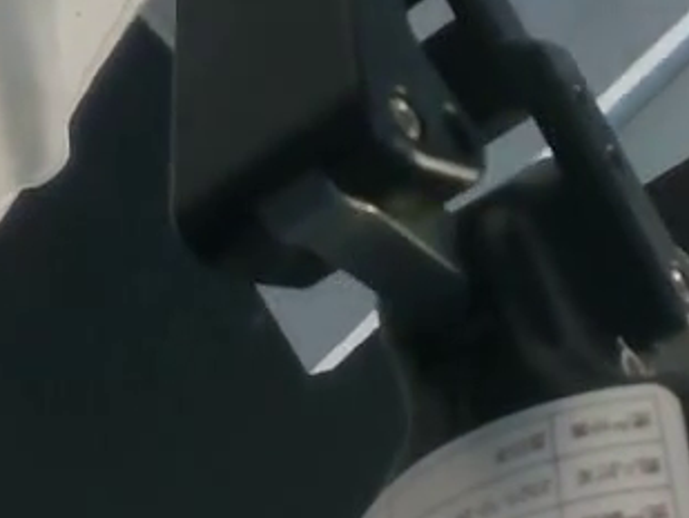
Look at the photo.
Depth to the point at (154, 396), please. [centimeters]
122.6 cm
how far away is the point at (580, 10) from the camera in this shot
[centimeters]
34.3 cm
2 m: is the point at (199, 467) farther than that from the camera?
no
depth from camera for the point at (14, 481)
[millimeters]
1190 mm
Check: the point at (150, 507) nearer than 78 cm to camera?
no
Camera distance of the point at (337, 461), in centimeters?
120.6 cm
